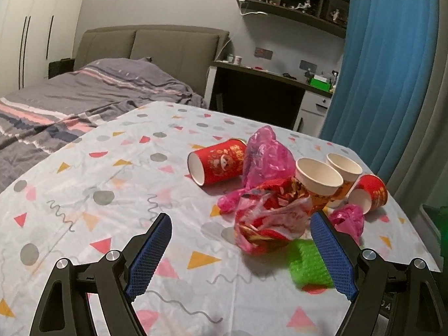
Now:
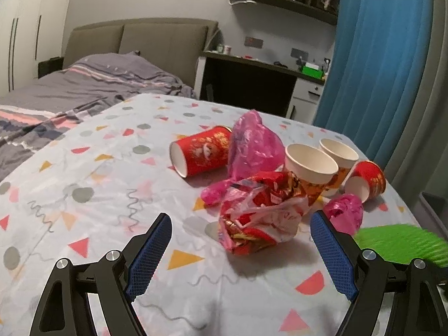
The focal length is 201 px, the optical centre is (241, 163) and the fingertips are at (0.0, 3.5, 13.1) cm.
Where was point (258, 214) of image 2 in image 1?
[270, 216]
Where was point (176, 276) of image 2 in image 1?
[195, 275]
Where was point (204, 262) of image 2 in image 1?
[220, 263]
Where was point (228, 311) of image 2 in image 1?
[242, 307]
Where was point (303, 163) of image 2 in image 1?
[311, 176]
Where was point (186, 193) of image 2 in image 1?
[203, 200]
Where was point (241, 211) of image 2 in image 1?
[254, 216]
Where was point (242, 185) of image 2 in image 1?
[252, 194]
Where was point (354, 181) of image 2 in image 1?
[357, 193]
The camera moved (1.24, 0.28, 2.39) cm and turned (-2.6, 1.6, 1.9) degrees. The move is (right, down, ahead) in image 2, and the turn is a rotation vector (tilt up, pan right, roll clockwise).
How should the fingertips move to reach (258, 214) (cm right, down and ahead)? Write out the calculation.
In image 1: (270, 216)
Lens distortion: small
Without the rotation = (270, 216) rotated by (2.6, -1.6, -1.9) degrees = (266, 205)
Shift in y = 205 - 214 = -9 px, too small to triangulate
Estimated depth ~ 16.1 cm
Right of the camera = (x - centre x) * depth / focal length = (258 - 241) * 16.1 / 201 = 1.4 cm
Down from the camera = (y - centre y) * depth / focal length = (214 - 163) * 16.1 / 201 = 4.1 cm
From the fingertips = (right, down, depth) - fingertips = (1.4, 4.1, 16.1) - (0.0, 3.5, 13.1) = (1.4, 0.6, 3.0) cm
Between the fingers? no
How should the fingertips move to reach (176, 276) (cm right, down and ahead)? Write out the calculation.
In image 1: (195, 275)
Lens distortion: too large to triangulate
Estimated depth ~ 15.7 cm
Right of the camera ~ -6.0 cm
Down from the camera ~ 10.4 cm
From the fingertips = (right, down, depth) - fingertips = (-6.0, 10.4, 15.7) - (0.0, 3.5, 13.1) = (-6.0, 6.9, 2.6) cm
Between the fingers? no
